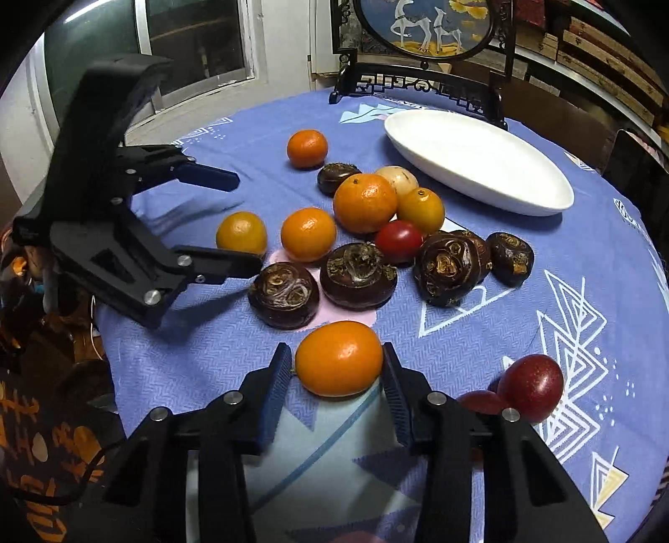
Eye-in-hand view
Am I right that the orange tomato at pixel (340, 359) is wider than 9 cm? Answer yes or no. No.
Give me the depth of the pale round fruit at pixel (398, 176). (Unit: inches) About 7 in.
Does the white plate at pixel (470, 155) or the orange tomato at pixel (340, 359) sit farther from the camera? That's the white plate.
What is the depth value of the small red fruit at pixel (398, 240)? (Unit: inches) Around 6 in.
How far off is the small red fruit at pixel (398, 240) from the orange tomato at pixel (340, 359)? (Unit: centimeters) My estimate is 9 cm.
